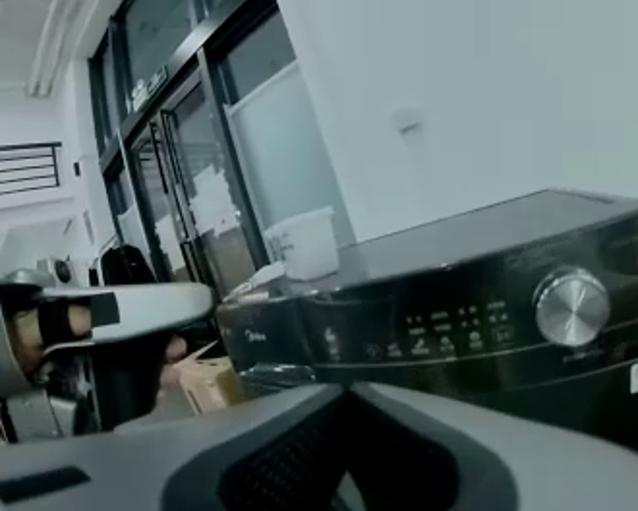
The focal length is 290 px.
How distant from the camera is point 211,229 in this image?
7.810ft

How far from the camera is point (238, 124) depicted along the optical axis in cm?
197.5

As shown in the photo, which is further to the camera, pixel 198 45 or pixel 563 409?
pixel 198 45

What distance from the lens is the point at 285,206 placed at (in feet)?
6.27

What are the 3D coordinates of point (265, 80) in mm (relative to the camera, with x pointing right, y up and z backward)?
(-377, 1177, -1777)

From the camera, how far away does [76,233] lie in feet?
12.54

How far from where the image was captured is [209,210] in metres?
2.33

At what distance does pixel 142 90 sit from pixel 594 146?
3.38 m

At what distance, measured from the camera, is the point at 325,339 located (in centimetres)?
34.4

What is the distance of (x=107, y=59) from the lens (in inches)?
118.38

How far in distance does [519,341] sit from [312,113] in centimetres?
167.7

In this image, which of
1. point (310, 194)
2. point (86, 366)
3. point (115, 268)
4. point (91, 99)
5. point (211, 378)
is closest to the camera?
point (86, 366)

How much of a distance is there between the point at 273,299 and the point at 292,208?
1546 millimetres

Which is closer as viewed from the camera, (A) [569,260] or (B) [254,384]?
(A) [569,260]

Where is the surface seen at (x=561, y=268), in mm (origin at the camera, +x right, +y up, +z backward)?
(202, -13, -197)

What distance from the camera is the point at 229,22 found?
5.526ft

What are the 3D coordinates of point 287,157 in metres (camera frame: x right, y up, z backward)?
(-0.209, 0.621, -1.800)

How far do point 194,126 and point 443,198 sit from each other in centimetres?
211.8

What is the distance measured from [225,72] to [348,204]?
163.9 centimetres

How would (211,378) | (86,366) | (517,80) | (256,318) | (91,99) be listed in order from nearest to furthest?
(86,366), (256,318), (517,80), (211,378), (91,99)

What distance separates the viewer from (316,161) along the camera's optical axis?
5.527ft

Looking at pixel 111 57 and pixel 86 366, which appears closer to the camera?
pixel 86 366

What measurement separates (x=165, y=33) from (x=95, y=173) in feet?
6.76
